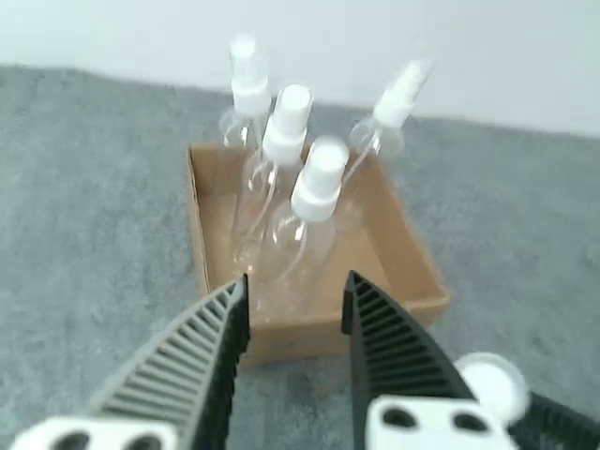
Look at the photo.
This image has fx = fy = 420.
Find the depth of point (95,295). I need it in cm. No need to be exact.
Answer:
Around 32cm.
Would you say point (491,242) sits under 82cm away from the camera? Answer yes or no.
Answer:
Yes.
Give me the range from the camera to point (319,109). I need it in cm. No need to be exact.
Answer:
53cm.
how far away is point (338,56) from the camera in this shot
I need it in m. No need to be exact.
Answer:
Maybe 0.49m.
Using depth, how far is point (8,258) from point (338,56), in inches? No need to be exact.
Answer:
I get 15in.
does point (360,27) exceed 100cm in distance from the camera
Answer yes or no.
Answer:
No.
